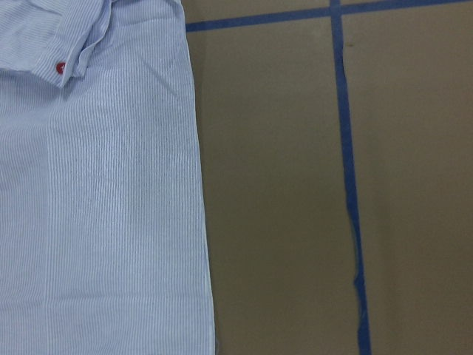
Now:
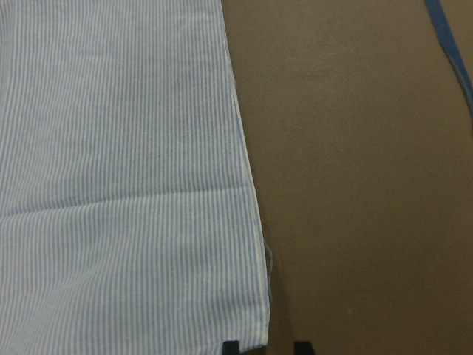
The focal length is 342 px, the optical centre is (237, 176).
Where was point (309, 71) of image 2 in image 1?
[256, 216]
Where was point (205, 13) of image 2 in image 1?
[188, 154]
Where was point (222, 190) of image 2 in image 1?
[192, 299]
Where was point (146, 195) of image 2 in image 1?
[145, 296]
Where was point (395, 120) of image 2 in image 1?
[307, 263]
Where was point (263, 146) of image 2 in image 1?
[220, 270]
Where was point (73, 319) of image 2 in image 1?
out of view
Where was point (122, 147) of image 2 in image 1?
[129, 260]
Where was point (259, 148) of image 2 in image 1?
[217, 272]
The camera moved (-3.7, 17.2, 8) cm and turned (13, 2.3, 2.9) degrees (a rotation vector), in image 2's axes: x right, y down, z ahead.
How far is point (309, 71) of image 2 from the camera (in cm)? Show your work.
In image 1: (256, 216)
Lens distortion: small
With the camera's turn undone = (256, 216) rotated by (-13, -2.3, -2.9) degrees = (247, 297)
Parallax in y = 297 − 71 = 226 px
Pixels from centre = 297 − 176 = 121 px
Depth = (focal length × move down − pixels from centre × move ahead) / parallax = (342 × 17.2 − 121 × 8) / 226 = (5882.4 − 968) / 226 = 4914.4 / 226 = 21.7 cm
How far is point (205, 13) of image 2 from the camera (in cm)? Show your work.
In image 1: (188, 154)
Lens distortion: small
With the camera's turn undone = (188, 154) rotated by (-13, -2.3, -2.9) degrees = (174, 235)
Parallax in y = 235 − 13 = 222 px
Pixels from centre = 235 − 176 = 59 px
Depth = (focal length × move down − pixels from centre × move ahead) / parallax = (342 × 17.2 − 59 × 8) / 222 = (5882.4 − 472) / 222 = 5410.4 / 222 = 24.4 cm
